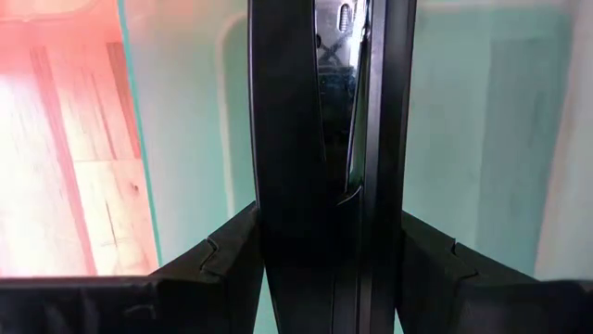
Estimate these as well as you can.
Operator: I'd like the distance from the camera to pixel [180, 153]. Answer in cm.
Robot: 16.4 cm, roughly.
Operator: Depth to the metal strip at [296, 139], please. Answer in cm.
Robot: 8.2 cm or so.
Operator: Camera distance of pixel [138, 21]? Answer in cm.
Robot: About 14.9 cm.
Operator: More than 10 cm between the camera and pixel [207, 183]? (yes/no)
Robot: yes
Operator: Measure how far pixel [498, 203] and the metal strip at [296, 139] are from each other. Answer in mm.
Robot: Around 134 mm, point to point.
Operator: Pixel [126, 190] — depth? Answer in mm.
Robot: About 171 mm from the camera.
